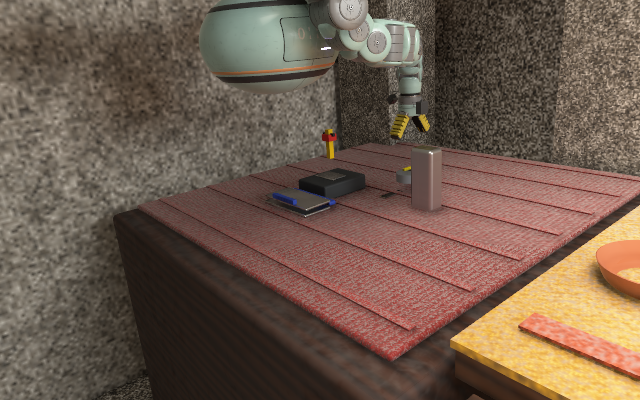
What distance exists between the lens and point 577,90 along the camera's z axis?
1.655 metres

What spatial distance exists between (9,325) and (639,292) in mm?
1829

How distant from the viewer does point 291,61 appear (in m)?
1.032

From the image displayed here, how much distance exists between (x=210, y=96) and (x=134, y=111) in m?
0.313

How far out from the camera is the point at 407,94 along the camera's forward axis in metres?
1.393

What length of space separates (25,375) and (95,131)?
2.974 feet

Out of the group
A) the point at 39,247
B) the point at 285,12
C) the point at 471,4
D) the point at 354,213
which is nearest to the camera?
the point at 285,12

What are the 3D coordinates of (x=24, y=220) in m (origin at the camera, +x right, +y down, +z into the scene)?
(-0.992, 0.069, 1.612)

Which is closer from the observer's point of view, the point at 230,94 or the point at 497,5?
the point at 230,94

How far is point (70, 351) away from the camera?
1799mm

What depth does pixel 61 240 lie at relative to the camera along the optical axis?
5.574ft

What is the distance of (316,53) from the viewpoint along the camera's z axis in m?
1.050

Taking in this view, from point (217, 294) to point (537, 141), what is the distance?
1.862m

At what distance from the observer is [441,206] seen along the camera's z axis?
4.558ft

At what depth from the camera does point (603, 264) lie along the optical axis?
89.0 cm

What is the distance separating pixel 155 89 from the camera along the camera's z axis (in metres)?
1.801

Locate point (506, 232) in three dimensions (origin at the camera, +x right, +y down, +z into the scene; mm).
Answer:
(460, 80, 1186)

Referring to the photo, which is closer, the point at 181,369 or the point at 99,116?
the point at 181,369

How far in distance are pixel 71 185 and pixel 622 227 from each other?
1667mm

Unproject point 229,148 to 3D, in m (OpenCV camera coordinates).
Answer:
(-0.387, -0.220, 2.053)

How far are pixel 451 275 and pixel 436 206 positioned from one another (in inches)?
14.88

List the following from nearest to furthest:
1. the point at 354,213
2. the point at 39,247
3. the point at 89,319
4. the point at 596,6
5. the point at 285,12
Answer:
1. the point at 285,12
2. the point at 354,213
3. the point at 596,6
4. the point at 39,247
5. the point at 89,319

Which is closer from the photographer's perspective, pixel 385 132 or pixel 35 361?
pixel 35 361
